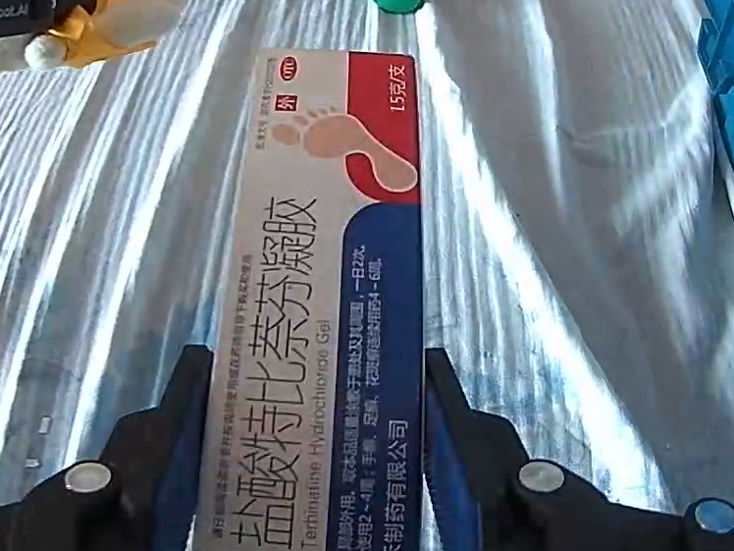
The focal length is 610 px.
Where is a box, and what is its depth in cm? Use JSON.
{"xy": [311, 464], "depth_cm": 9.9}
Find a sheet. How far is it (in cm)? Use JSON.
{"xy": [50, 220], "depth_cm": 35.8}
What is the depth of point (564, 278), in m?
0.296
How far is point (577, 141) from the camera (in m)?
0.348
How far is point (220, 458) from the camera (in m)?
0.099
